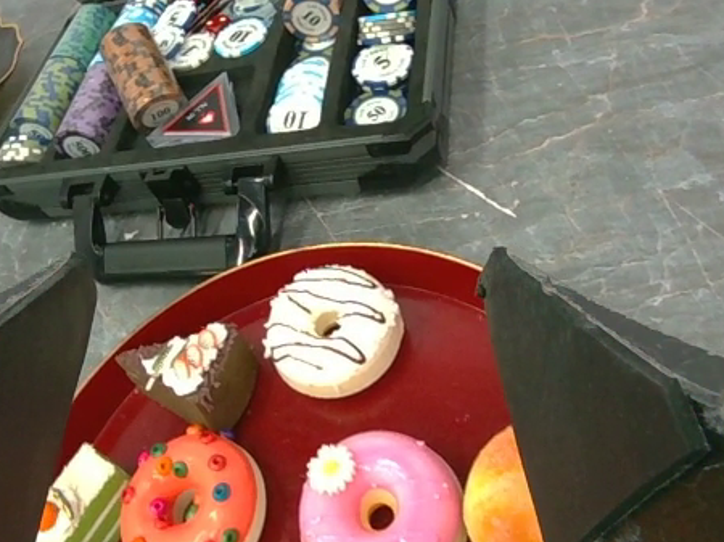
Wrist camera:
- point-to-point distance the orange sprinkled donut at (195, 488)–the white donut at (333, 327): 102 mm
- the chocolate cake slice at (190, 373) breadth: 55 mm
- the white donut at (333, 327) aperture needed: 66 mm
